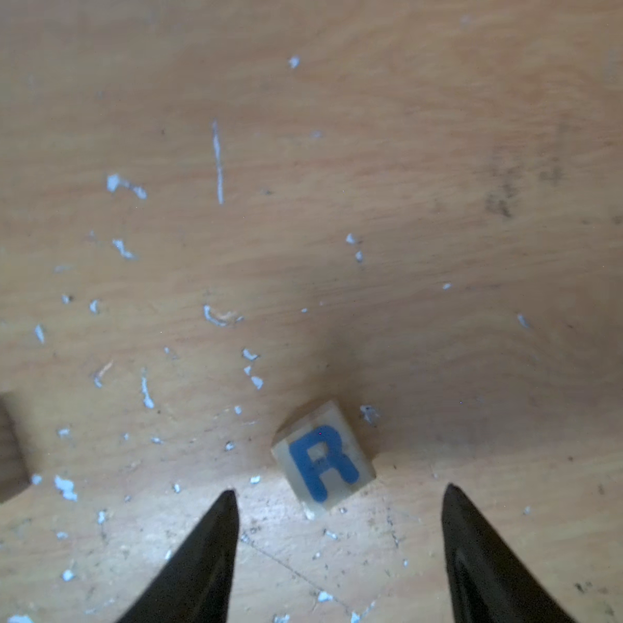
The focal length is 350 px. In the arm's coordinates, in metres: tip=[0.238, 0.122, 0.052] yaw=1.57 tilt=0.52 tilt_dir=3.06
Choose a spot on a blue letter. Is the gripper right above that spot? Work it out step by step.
Blue letter: pixel (311, 468)
Where the gripper would land: (323, 464)
Gap right in the image ≈ -0.005 m
Gap up in the image ≈ -0.002 m
Image right, in the arm's axes = (cos(yaw), sin(yaw)) = (cos(1.57), sin(1.57)) = (0.001, 1.000)
Image up, in the arm's axes = (-sin(yaw), cos(yaw)) = (-1.000, 0.001)
Move = gap right × image right + gap up × image up = -0.005 × (0.001, 1.000) + (-0.002) × (-1.000, 0.001) = (0.002, -0.005) m
New position = tip + move = (0.238, 0.122) + (0.002, -0.005) = (0.240, 0.117) m
Length of the move = √(0.002² + (-0.005)²) = 0.005 m
Lined up (within 0.02 m)? 0.005 < 0.02, so yes
